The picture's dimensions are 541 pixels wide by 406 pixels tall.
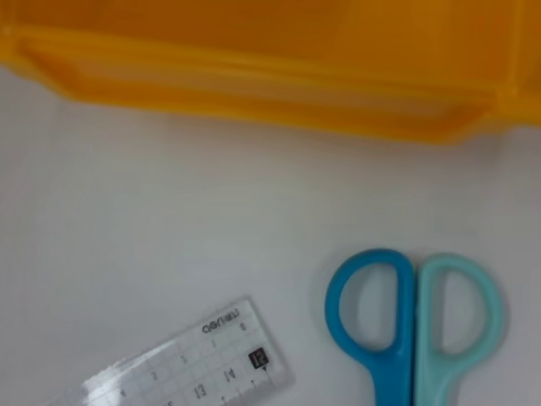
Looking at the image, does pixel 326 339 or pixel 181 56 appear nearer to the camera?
pixel 181 56

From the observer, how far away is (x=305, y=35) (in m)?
0.21

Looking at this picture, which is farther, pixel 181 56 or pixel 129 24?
pixel 129 24

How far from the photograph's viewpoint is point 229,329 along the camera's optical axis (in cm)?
20.2

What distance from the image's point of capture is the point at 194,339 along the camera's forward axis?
20.1cm

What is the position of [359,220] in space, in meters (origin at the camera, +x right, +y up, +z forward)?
(0.028, -0.006, 0.207)

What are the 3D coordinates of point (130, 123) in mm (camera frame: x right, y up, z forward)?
(-45, 26, 211)

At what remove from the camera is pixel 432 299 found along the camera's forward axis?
0.20 m

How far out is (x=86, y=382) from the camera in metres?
0.20

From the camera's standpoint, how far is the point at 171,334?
0.20 meters

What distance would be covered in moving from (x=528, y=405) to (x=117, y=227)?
136 mm

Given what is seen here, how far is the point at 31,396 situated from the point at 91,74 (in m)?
0.10

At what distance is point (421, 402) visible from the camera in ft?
0.64

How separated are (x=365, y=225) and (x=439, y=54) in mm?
58

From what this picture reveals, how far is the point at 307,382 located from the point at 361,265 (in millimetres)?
39

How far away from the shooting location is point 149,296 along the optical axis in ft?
0.67

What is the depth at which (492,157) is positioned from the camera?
8.26 inches

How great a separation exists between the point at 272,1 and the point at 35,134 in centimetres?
8.7

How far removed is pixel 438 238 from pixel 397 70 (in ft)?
0.18

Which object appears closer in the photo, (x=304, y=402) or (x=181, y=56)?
(x=181, y=56)

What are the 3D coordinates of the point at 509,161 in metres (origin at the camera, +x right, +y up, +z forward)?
(0.075, 0.013, 0.210)
